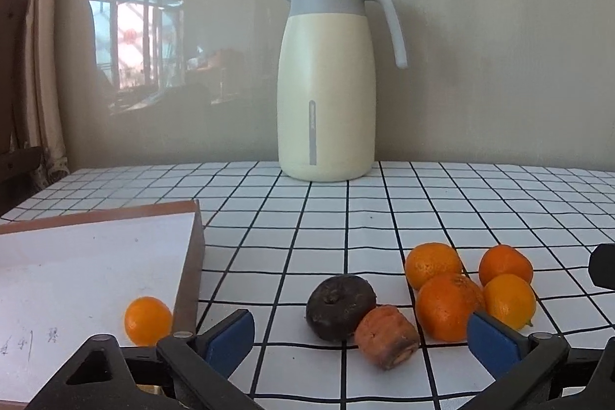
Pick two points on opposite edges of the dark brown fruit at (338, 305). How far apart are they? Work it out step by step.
Actual span ~ 4.2 cm
Edge pixels: (316, 334), (360, 278)
Span in pixels = sqrt((360 - 316)**2 + (334 - 278)**2) = 71 px
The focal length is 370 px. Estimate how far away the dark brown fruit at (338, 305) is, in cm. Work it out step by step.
Depth = focal length * actual span / span in pixels = 370 * 4.2 / 71 = 21.9 cm
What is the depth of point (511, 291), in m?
0.209
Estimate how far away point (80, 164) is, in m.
0.576
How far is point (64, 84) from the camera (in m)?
0.509
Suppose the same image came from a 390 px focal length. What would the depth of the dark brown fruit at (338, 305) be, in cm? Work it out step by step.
Depth = focal length * actual span / span in pixels = 390 * 4.2 / 71 = 23.1 cm
